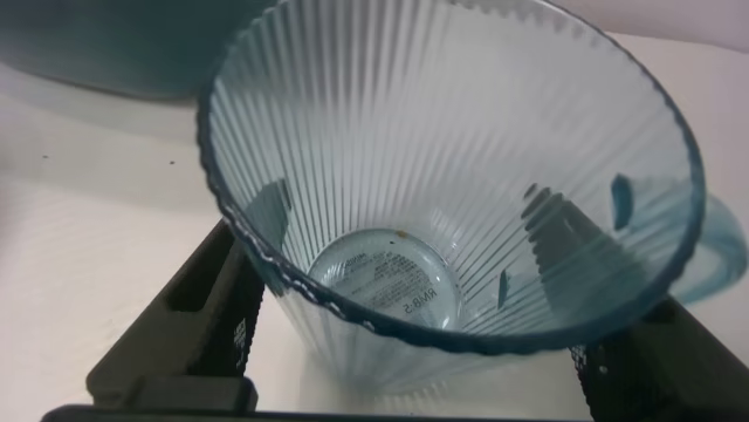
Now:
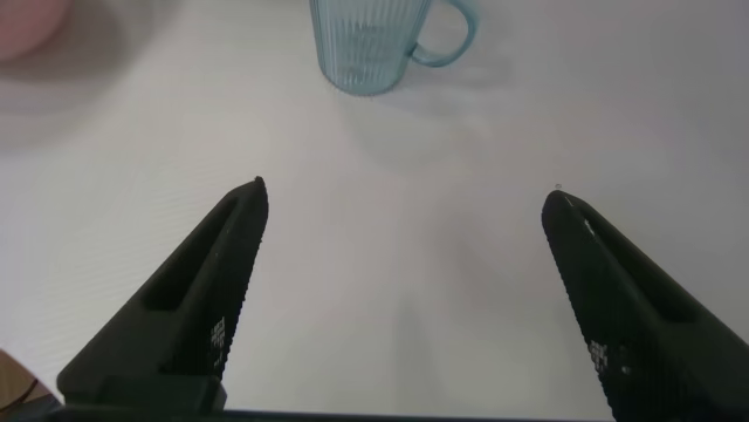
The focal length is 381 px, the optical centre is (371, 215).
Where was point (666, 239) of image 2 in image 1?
out of view
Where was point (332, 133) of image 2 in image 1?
out of view
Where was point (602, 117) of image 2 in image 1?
out of view
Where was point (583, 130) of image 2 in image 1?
out of view
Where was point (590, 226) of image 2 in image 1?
on the gripper
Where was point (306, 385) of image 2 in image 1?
out of view
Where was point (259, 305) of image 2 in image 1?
out of view
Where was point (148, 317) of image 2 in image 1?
on the gripper
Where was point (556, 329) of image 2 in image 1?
out of view
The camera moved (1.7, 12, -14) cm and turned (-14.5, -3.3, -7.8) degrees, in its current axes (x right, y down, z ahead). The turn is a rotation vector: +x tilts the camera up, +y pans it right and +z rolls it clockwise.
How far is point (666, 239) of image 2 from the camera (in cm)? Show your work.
In image 1: out of view, so can't triangulate
Depth ≈ 29.6 cm
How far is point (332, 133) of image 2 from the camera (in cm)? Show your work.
In image 1: out of view, so can't triangulate
Depth ≈ 28.5 cm
